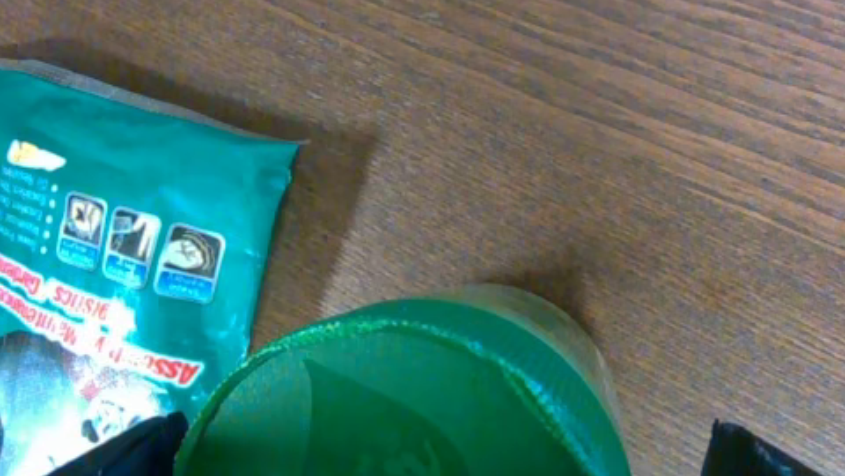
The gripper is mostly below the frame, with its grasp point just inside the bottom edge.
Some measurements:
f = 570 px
the green packet at 106,200 lateral side vs the fingertips: left
finger alignment to the green-lidded jar: left by 4 mm, up by 18 mm
measured depth of the green packet at 106,200: 159 mm
up-down alignment to the green packet at 106,200, tool frame: up by 17 mm
